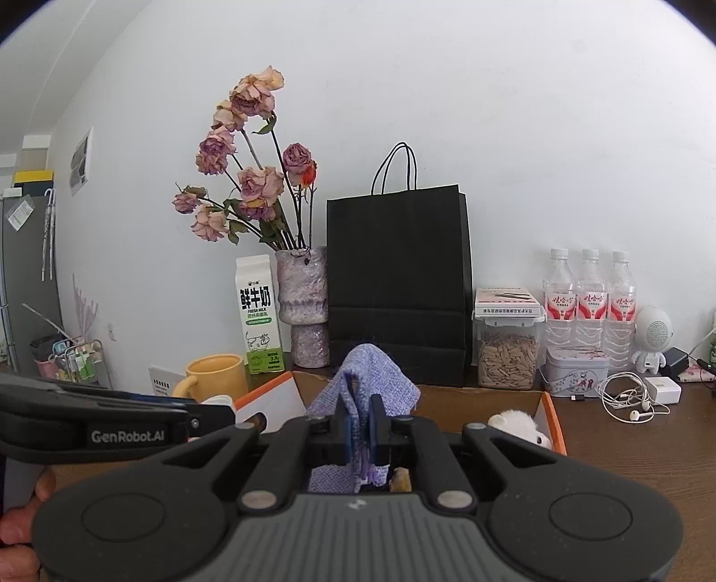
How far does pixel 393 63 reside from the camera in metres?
0.56

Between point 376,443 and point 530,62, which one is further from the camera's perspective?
point 530,62

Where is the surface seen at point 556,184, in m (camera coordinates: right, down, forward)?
(0.359, -0.253, 0.492)

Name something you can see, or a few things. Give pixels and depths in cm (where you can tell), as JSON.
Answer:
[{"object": "purple woven cloth", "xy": [363, 385]}, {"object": "white plush toy", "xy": [519, 425], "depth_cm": 23.8}]

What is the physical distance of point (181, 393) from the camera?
41.1cm

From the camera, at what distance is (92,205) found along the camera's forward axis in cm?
125.7

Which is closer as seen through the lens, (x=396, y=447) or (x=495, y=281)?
(x=396, y=447)

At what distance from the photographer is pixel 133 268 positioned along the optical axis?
44.10 inches

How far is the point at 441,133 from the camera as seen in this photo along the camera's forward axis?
0.56 meters

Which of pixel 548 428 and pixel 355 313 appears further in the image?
pixel 355 313

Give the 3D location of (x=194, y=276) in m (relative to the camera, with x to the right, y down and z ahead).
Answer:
(-0.512, -0.148, 0.942)

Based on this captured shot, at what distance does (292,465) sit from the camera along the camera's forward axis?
2.72 inches

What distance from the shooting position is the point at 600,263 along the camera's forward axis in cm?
47.4

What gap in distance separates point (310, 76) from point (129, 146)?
3.135ft

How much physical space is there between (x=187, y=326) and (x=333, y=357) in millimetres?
639

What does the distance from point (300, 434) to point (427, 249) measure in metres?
0.47

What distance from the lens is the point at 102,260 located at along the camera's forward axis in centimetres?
126.3

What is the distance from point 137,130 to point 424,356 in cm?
141.8
